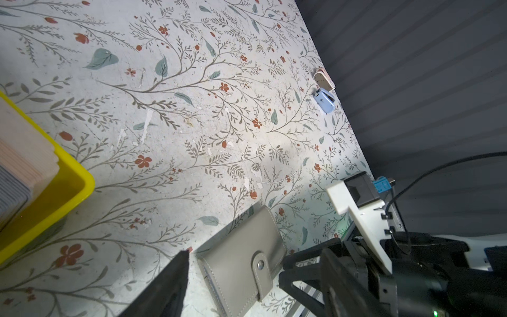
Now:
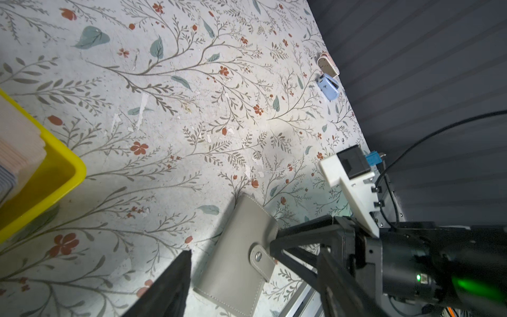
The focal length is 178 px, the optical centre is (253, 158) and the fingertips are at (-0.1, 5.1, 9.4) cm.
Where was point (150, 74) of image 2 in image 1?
[155, 91]
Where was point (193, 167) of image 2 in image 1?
[193, 179]
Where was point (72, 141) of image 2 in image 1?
[81, 155]
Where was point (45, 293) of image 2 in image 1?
[49, 303]
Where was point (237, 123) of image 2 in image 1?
[236, 136]
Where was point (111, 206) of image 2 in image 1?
[115, 217]
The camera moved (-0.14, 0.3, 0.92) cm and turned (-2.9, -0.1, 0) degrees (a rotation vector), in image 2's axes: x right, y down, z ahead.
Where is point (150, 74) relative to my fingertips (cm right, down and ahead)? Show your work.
In image 1: (155, 91)
Lens distortion: small
With the camera's turn undone = (155, 91) rotated by (2.9, 0.1, 0) degrees = (153, 81)
Parallax in y = 81 − 74 = 7 px, too small to triangulate
Estimated depth ≈ 20.5 cm
Right of the camera ≈ -11.9 cm
Down from the camera ≈ -9.1 cm
From the fingertips = (right, down, depth) − fingertips = (-11.9, -9.1, 20.5) − (-0.1, 5.1, 9.4) = (-11.8, -14.2, 11.1) cm
If I closed now, would that point be between the fingertips? no
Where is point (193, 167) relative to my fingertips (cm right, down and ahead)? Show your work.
In image 1: (193, 179)
Lens distortion: small
With the camera's turn undone = (193, 179) rotated by (2.9, 0.1, 0) degrees = (194, 170)
Parallax in y = 170 − 167 = 3 px, too small to triangulate
Estimated depth ≈ 20.7 cm
Right of the camera = (x − centre x) × depth / focal length = (193 − 253) × 20.7 / 178 = -7.0 cm
Down from the camera = (y − centre y) × depth / focal length = (167 − 158) × 20.7 / 178 = 1.0 cm
From the fingertips = (right, down, depth) − fingertips = (-7.0, 1.0, 20.7) − (-0.1, 5.1, 9.4) = (-6.9, -4.1, 11.3) cm
If I closed now, would that point be between the fingertips? no
